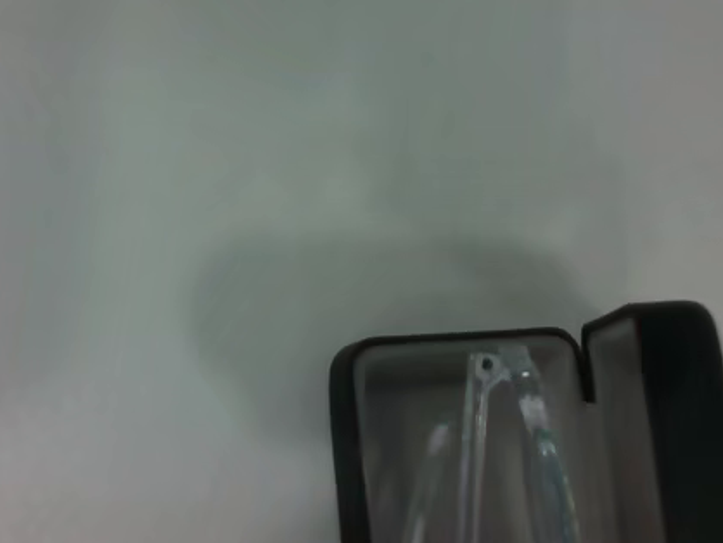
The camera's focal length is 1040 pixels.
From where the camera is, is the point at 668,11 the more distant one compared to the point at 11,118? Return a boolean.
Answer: true
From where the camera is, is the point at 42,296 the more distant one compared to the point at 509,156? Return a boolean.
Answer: false
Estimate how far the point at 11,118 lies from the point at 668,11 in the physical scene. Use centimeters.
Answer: Between the point at 668,11 and the point at 11,118, the distance is 19.1 cm.
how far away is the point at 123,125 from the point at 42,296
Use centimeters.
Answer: The estimated distance from the point at 123,125 to the point at 42,296 is 4.4 cm.
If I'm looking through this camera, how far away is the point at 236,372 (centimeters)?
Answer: In camera coordinates, the point at 236,372 has a depth of 24.4 cm.
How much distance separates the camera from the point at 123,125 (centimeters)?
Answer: The estimated depth of the point at 123,125 from the camera is 24.2 cm.
